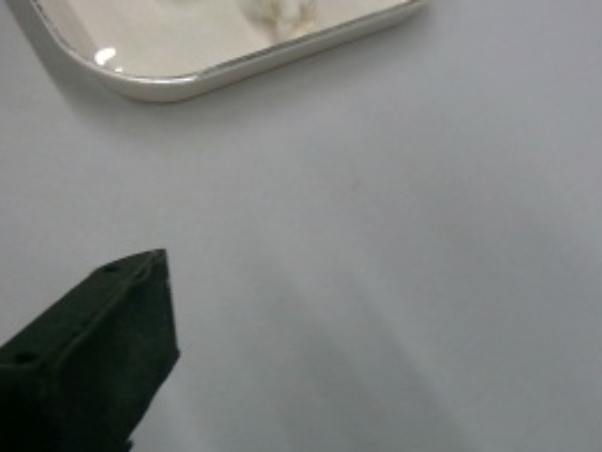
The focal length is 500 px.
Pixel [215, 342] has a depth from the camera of 5.5 inches.
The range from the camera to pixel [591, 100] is 8.2 inches.
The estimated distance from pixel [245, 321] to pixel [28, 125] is 3.4 inches.
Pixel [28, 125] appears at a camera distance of 6.2 inches.
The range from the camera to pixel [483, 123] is 7.5 inches.
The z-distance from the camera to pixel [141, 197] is 6.0 inches.
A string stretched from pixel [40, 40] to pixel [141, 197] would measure 2.6 inches.
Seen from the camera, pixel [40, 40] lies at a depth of 6.7 inches.
